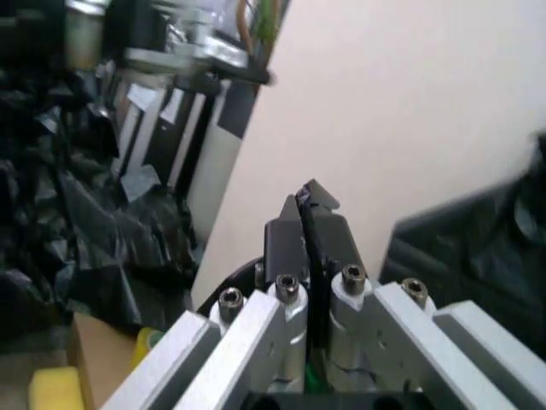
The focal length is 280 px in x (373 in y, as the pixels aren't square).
Would the point at (x=515, y=67) be more than 20 cm from the camera in this shot?
Yes.

What's the distance to the point at (x=376, y=153) from the camera position? A rough figure will do. Tell me briefly.
The point at (x=376, y=153) is at a depth of 51 cm.

If I'm looking through this camera, how far away is the point at (x=505, y=146)? A rough figure will do. Answer in a sentence.
The camera is separated from the point at (x=505, y=146) by 39 cm.

Which one is farther, camera-wise: the point at (x=476, y=260) or the point at (x=467, y=186)? Answer in a sentence.
From the camera's viewpoint, the farther of the point at (x=476, y=260) and the point at (x=467, y=186) is the point at (x=467, y=186).

How far would I have to move to get from the point at (x=476, y=260) to the point at (x=401, y=28) in a straight line? A rough figure will do. Answer in a sentence.
The direct distance between the point at (x=476, y=260) and the point at (x=401, y=28) works out to 36 cm.

Camera distance of the point at (x=314, y=79)? A rough figure will do. Tell me briefly.
The point at (x=314, y=79) sits 64 cm from the camera.

